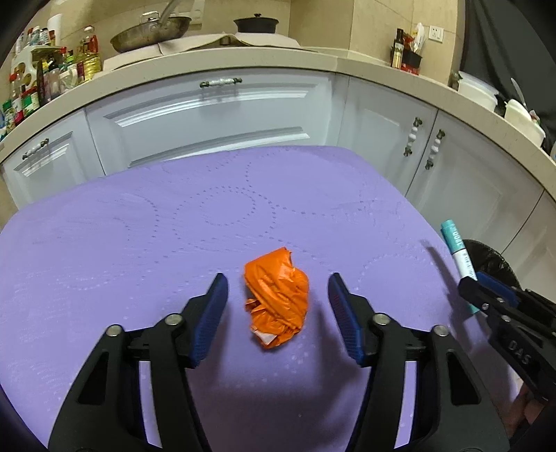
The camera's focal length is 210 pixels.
Can you tell me whether the surface at x=140, y=355 or the surface at x=351, y=397 is closer to the camera? That's the surface at x=140, y=355.
Check whether the distance from the camera to the surface at x=276, y=82 exceeds 200 mm. Write 1 for yes and 0 for no. 1
distance the surface at x=140, y=355 and the surface at x=276, y=82
In mm, please. They're about 697 mm apart.
Next: the surface at x=219, y=373 or the surface at x=354, y=91, which is closer to the camera? The surface at x=219, y=373.
Depth reading at the surface at x=368, y=217 in mm? Depth: 211 mm.
Tell me how far into the scene the surface at x=248, y=114 sits, measured from the camera. In mm, please. Looks like 593 mm.
What's the as-the-crow-flies distance from the surface at x=351, y=397 to the surface at x=368, y=217 in mm? Around 170 mm, point to point.
